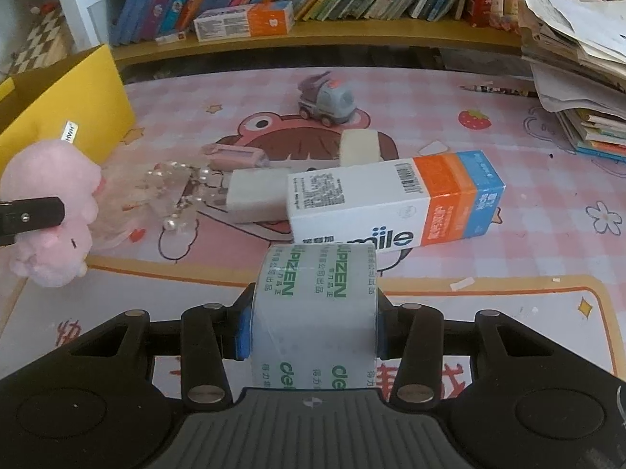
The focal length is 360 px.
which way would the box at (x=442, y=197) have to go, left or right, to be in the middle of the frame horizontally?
left
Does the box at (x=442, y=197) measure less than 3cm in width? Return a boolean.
False
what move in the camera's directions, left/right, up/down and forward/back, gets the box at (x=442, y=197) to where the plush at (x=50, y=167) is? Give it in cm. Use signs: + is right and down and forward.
-25.8, -2.0, -2.3
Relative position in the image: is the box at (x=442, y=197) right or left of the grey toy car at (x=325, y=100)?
right
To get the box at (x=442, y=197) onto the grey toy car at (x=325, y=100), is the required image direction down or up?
up
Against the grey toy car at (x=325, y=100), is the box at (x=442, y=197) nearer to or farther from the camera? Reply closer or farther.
closer
